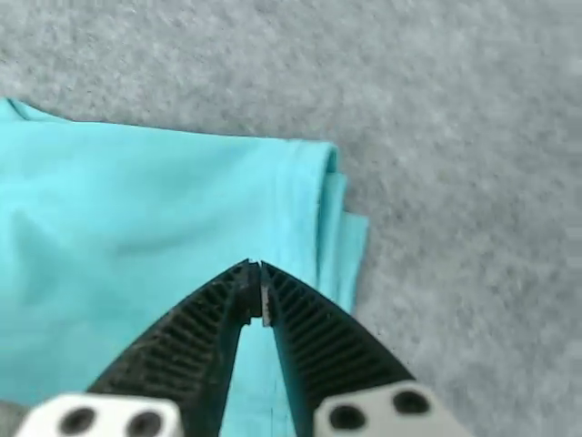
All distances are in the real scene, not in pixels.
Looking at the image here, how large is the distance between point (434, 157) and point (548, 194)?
2.43 inches

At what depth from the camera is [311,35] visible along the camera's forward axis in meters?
0.191

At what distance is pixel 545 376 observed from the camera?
0.223 meters

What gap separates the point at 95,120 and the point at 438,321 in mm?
197

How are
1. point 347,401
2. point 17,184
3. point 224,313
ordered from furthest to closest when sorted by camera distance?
1. point 17,184
2. point 224,313
3. point 347,401

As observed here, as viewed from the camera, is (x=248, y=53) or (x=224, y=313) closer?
(x=224, y=313)

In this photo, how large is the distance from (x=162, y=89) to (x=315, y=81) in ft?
0.234

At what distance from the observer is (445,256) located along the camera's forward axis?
0.690 feet

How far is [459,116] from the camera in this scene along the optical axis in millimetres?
199

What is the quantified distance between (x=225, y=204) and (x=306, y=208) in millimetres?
38

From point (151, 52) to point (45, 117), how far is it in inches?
2.27

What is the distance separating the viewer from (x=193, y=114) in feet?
0.639

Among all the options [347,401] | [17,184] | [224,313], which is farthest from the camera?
[17,184]

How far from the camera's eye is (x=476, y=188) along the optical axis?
8.08 inches

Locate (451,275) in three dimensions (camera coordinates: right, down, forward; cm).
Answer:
(8.5, 3.2, 21.2)

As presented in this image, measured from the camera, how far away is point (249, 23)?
0.189 meters

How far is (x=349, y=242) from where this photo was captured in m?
0.204

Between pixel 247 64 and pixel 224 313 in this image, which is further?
pixel 247 64

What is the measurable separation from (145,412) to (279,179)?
0.132 m

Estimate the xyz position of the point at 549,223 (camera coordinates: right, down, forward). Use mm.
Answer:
(133, 5, 209)

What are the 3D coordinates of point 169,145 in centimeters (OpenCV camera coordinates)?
(-5.4, -3.1, 19.0)

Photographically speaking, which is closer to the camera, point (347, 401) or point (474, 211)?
point (347, 401)

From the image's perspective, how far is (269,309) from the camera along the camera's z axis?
0.116m
